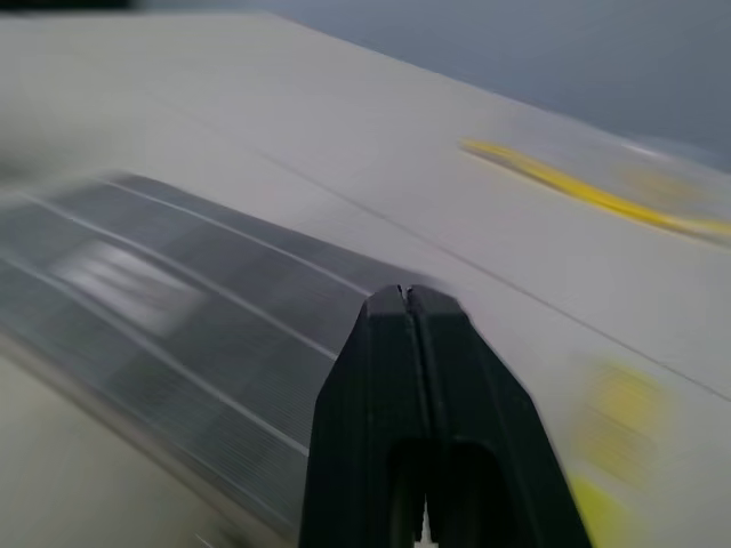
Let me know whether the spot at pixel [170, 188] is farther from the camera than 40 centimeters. no
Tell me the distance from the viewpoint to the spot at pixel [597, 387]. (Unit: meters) 0.228 meters
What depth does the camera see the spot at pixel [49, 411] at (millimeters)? 167 millimeters
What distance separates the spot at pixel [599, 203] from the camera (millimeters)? 412 millimeters
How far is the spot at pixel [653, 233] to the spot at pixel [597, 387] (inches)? 8.7 inches
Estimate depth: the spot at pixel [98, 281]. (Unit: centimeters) 20.8 centimeters
